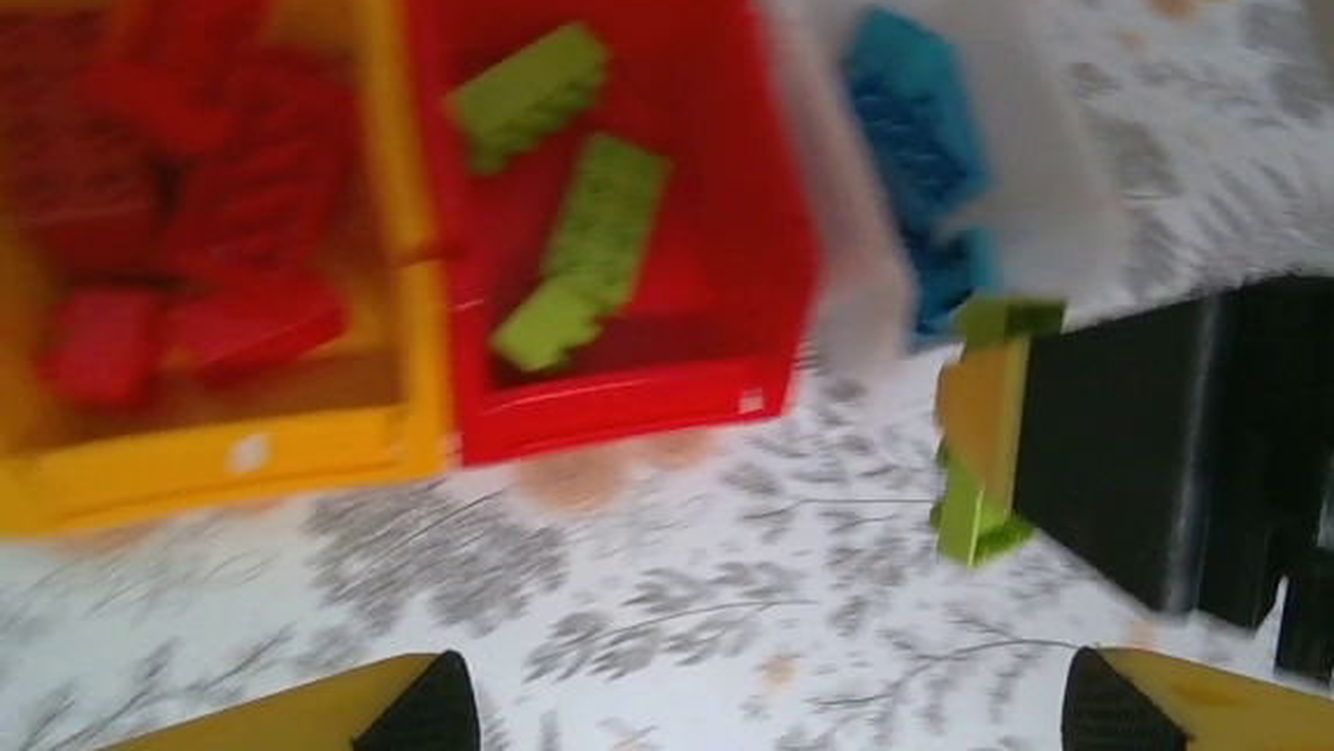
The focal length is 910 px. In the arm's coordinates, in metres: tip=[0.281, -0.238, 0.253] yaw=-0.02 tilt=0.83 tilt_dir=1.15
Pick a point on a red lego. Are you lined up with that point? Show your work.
Red lego: at (101, 361)
Where the gripper would land if lowered straight down: (490, 661)
Error right in the picture ≈ -0.119 m
Error up in the picture ≈ 0.084 m
Picture right, in the arm's axes = (cos(yaw), sin(yaw)) = (cos(-0.02), sin(-0.02)) = (1.000, -0.020)
Picture up, in the arm's axes = (-sin(yaw), cos(yaw)) = (0.020, 1.000)
Move = error right × picture right + error up × picture up = -0.119 × (1.000, -0.020) + 0.084 × (0.020, 1.000) = (-0.117, 0.086) m
Target = tip + move = (0.281, -0.238) + (-0.117, 0.086) = (0.164, -0.152) m
Length of the move = √((-0.117)² + 0.086²) = 0.145 m
Lined up (within 0.02 m)? 0.145 ≥ 0.02, so no
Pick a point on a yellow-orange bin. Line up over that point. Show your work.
Yellow-orange bin: at (354, 417)
Where the gripper would land if lowered straight down: (490, 661)
Error right in the picture ≈ -0.049 m
Error up in the picture ≈ 0.070 m
Picture right, in the arm's axes = (cos(yaw), sin(yaw)) = (cos(-0.02), sin(-0.02)) = (1.000, -0.020)
Picture up, in the arm's axes = (-sin(yaw), cos(yaw)) = (0.020, 1.000)
Move = error right × picture right + error up × picture up = -0.049 × (1.000, -0.020) + 0.070 × (0.020, 1.000) = (-0.048, 0.071) m
Target = tip + move = (0.281, -0.238) + (-0.048, 0.071) = (0.233, -0.167) m
Length of the move = √((-0.048)² + 0.071²) = 0.086 m
Already lined up (within 0.02 m)? 0.086 ≥ 0.02, so no
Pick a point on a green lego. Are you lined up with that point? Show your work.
Green lego: at (528, 94)
Where the gripper would land if lowered straight down: (490, 661)
Error right in the picture ≈ -0.005 m (as if seen from straight overhead; perspective puts the point's pixel right of the landing spot)
Error up in the picture ≈ 0.195 m
Picture right, in the arm's axes = (cos(yaw), sin(yaw)) = (cos(-0.02), sin(-0.02)) = (1.000, -0.020)
Picture up, in the arm's axes = (-sin(yaw), cos(yaw)) = (0.020, 1.000)
Move = error right × picture right + error up × picture up = -0.005 × (1.000, -0.020) + 0.195 × (0.020, 1.000) = (-0.001, 0.195) m
Target = tip + move = (0.281, -0.238) + (-0.001, 0.195) = (0.280, -0.043) m
Length of the move = √((-0.001)² + 0.195²) = 0.195 m
Lined up (within 0.02 m)? 0.195 ≥ 0.02, so no
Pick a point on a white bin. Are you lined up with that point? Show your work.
White bin: at (1051, 210)
Where the gripper would land if lowered straight down: (490, 661)
Error right in the picture ≈ 0.208 m
Error up in the picture ≈ 0.175 m
Picture right, in the arm's axes = (cos(yaw), sin(yaw)) = (cos(-0.02), sin(-0.02)) = (1.000, -0.020)
Picture up, in the arm's axes = (-sin(yaw), cos(yaw)) = (0.020, 1.000)
Move = error right × picture right + error up × picture up = 0.208 × (1.000, -0.020) + 0.175 × (0.020, 1.000) = (0.211, 0.171) m
Target = tip + move = (0.281, -0.238) + (0.211, 0.171) = (0.492, -0.067) m
Length of the move = √(0.211² + 0.171²) = 0.272 m
Lined up (within 0.02 m)? 0.272 ≥ 0.02, so no
